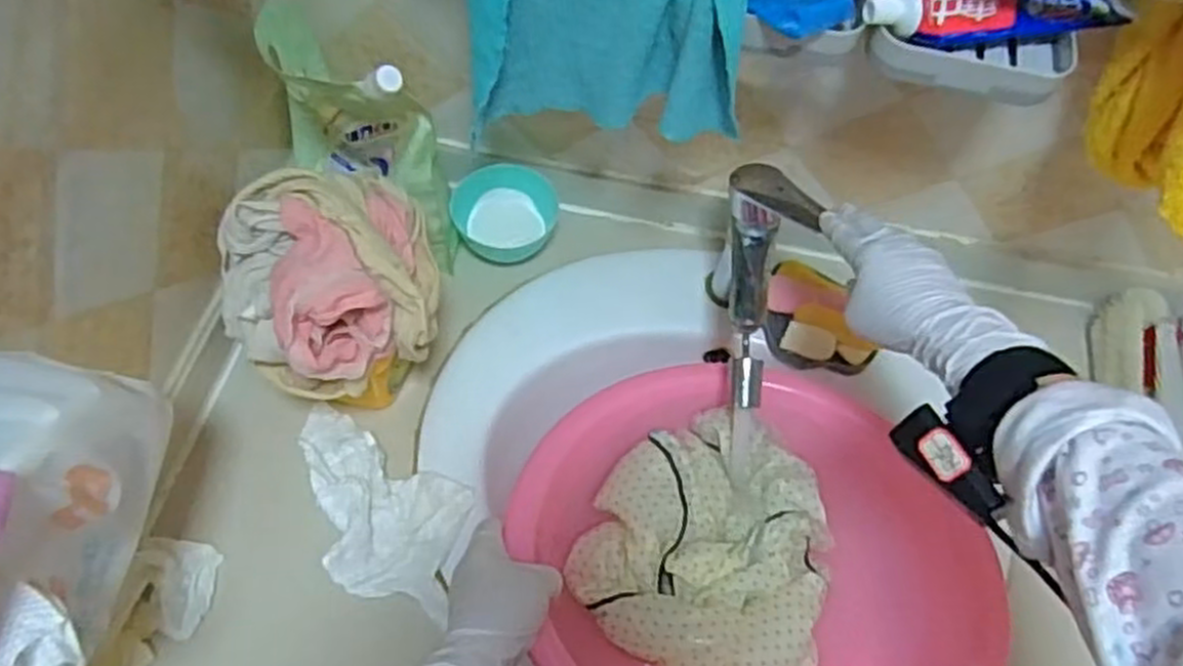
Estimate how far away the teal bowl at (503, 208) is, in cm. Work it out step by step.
Edge pixels: (449, 213), (559, 213)
True size ≈ 10.9 cm
Size in the image = 559 - 449 = 110 px
Focal length ≈ 820 px
Distance from the camera = focal length · true size / size in the image = 820 · 10.9 / 110 = 81.3 cm
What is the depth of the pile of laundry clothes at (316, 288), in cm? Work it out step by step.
Edge pixels: (329, 169), (329, 401)
True size ≈ 17.1 cm
Size in the image = 401 - 169 = 232 px
Distance from the camera = focal length · true size / size in the image = 820 · 17.1 / 232 = 60.4 cm
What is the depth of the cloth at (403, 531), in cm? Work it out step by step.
Edge pixels: (298, 443), (484, 514)
True size ≈ 16.0 cm
Size in the image = √((484 - 298)² + (514 - 443)²) = 199 px
Distance from the camera = focal length · true size / size in the image = 820 · 16.0 / 199 = 65.9 cm
